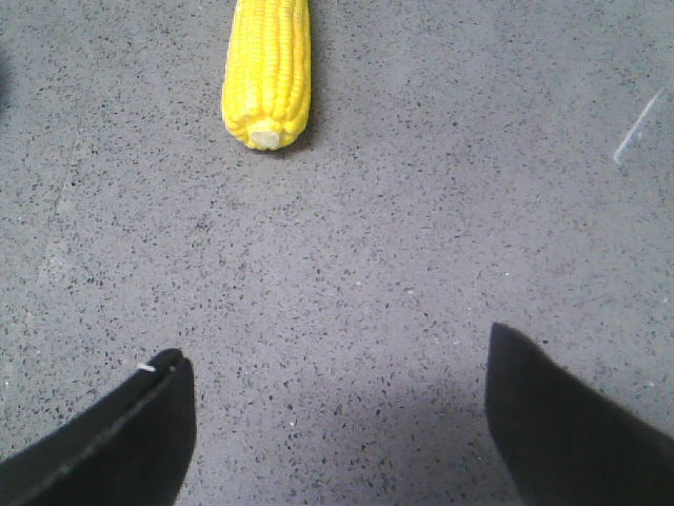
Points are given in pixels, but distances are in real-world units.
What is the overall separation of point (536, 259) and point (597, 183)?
0.068 metres

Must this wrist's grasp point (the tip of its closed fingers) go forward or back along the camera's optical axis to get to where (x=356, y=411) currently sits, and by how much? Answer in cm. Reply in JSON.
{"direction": "forward", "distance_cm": 13.1}

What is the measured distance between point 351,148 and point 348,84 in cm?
5.3

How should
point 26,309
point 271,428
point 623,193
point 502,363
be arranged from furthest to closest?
point 623,193, point 26,309, point 271,428, point 502,363

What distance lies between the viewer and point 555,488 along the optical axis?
0.088 meters

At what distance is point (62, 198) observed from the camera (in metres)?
0.304

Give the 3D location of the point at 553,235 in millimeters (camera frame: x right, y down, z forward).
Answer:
(124, -3, 294)

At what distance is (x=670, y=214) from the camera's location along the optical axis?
0.988 ft

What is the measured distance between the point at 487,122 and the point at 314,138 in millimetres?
111

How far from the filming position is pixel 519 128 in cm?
33.2

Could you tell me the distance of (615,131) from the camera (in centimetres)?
33.1

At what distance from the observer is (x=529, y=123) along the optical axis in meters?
0.333

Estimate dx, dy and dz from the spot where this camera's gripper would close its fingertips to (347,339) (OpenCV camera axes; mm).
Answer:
(4, 19, 148)

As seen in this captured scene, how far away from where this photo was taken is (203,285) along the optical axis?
0.279 m

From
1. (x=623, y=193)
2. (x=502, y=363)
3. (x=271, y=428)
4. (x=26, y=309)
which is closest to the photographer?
(x=502, y=363)

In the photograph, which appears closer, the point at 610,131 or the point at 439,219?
the point at 439,219

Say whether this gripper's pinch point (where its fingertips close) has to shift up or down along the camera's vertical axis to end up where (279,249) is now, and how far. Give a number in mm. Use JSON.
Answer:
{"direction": "up", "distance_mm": 27}

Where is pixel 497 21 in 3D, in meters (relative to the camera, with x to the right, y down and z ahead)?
(0.119, -0.159, 0.379)

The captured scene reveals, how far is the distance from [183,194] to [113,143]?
61 mm

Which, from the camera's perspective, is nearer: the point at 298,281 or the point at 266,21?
the point at 298,281

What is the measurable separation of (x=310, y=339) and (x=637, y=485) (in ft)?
0.681

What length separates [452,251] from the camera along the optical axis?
28.9 cm

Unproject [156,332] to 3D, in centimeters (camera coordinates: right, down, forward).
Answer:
(-9.1, 4.7, 26.6)

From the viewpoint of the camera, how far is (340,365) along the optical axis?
25.8 centimetres

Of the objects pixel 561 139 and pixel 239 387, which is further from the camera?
pixel 561 139

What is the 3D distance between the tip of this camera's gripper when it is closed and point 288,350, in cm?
14.9

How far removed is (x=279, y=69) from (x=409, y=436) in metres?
0.208
